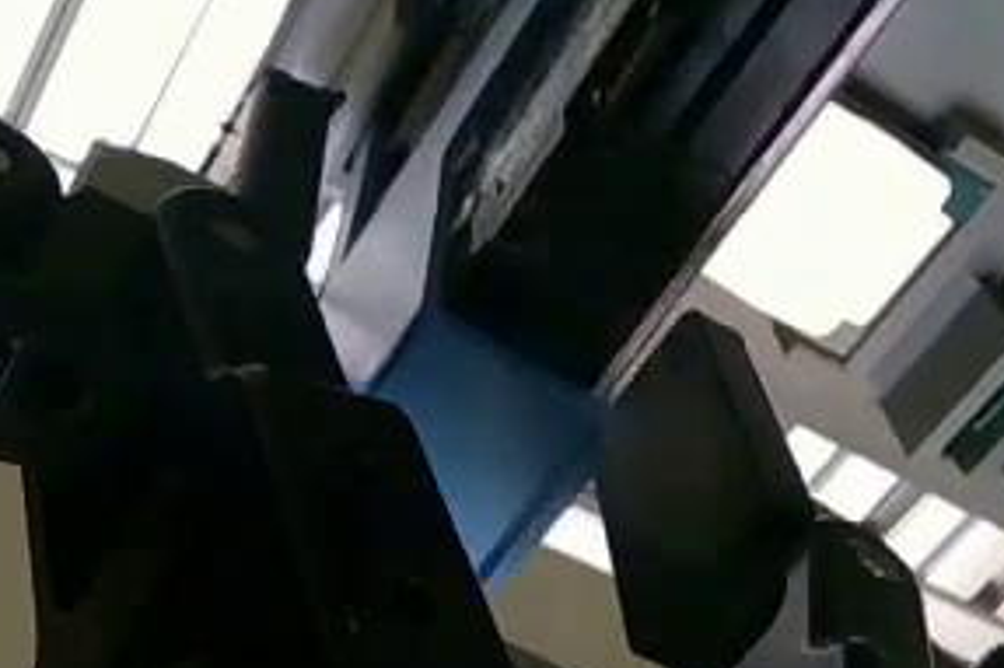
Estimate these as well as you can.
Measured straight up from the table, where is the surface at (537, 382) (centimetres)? 15.8 cm.
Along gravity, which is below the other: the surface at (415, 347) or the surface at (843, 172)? The surface at (843, 172).
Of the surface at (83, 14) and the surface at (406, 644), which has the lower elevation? The surface at (83, 14).
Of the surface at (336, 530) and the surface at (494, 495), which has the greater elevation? The surface at (336, 530).
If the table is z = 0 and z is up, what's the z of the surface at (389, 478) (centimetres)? 19.1 cm.
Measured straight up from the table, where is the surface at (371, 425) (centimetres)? 18.7 cm.
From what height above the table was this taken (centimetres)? 26.0 cm.
